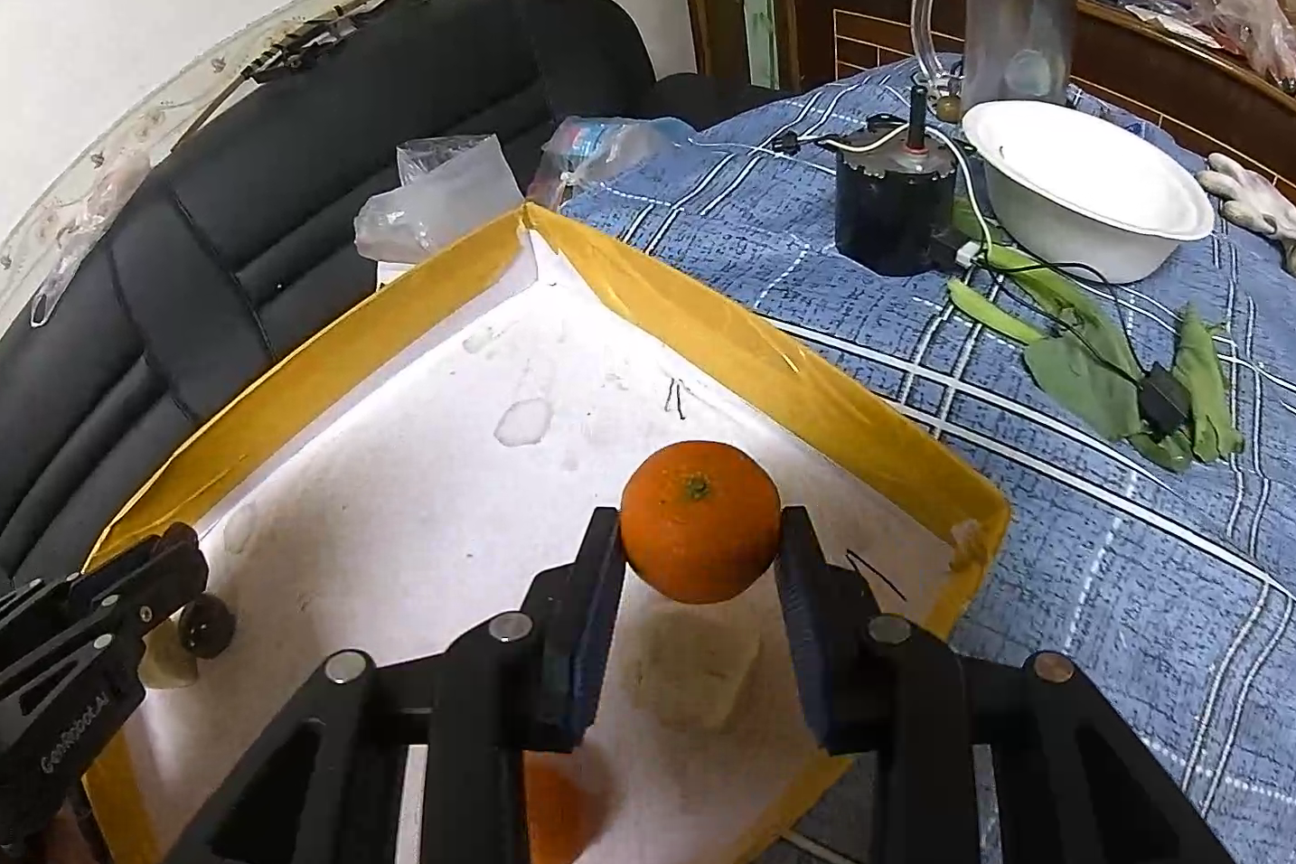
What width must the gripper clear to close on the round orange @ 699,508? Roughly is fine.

Best guess: 3cm.

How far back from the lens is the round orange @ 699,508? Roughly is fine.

I'd say 10cm.

